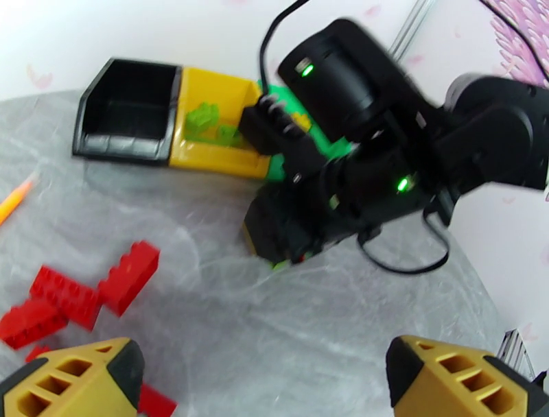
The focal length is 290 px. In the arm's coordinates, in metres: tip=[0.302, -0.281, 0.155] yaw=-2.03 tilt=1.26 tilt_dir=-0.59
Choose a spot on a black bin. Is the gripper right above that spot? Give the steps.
Black bin: pixel (127, 140)
Where the gripper would land: (199, 396)
Gap right in the image ≈ -0.125 m
Gap up in the image ≈ 0.233 m
Image right, in the arm's axes = (cos(yaw), sin(yaw)) = (cos(-2.03), sin(-2.03)) = (-0.443, -0.896)
Image up, in the arm's axes = (-sin(yaw), cos(yaw)) = (0.896, -0.443)
Move = gap right * image right + gap up * image up = -0.125 * (-0.443, -0.896) + 0.233 * (0.896, -0.443) = (0.264, 0.009) m
Goal = tip + move = (0.302, -0.281) + (0.264, 0.009) = (0.566, -0.272) m
Length of the move = sqrt(0.264^2 + 0.009^2) = 0.264 m
Lined up (within 0.02 m)? 0.264 >= 0.02, so no
